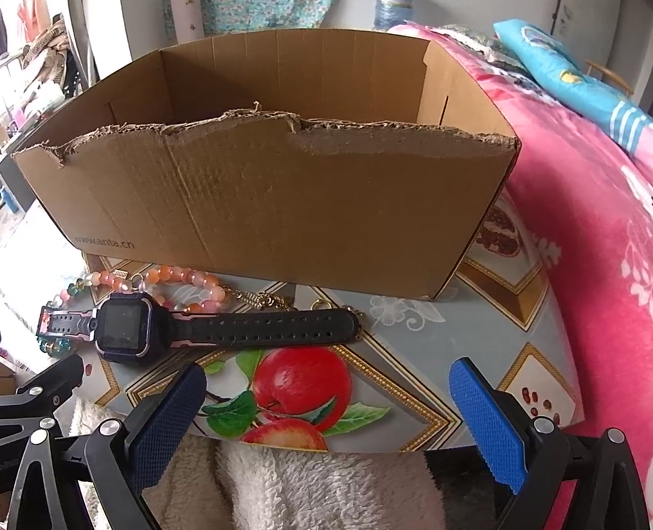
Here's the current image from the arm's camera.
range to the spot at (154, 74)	26.5 centimetres
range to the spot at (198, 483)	13.7 centimetres
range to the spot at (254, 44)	25.9 centimetres
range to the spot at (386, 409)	14.4 centimetres
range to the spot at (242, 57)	27.0 centimetres
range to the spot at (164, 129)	10.1 centimetres
